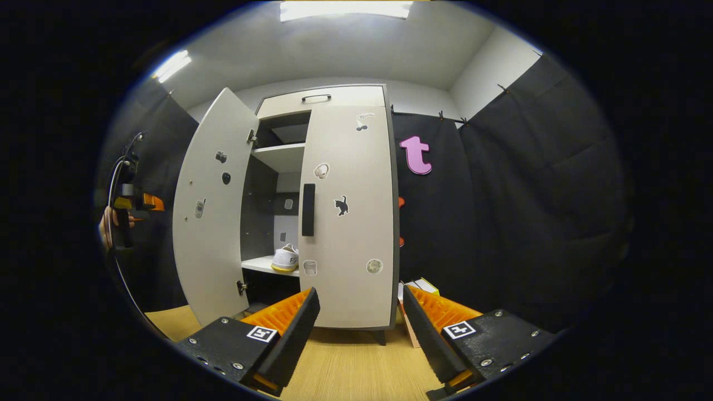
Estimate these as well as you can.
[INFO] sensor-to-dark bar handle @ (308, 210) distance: 43.6 cm
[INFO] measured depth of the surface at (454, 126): 102.3 cm
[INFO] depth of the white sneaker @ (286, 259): 48.3 cm
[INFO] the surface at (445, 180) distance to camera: 94.4 cm
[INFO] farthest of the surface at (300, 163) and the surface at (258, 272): The surface at (300, 163)
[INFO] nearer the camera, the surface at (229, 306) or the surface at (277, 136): The surface at (229, 306)
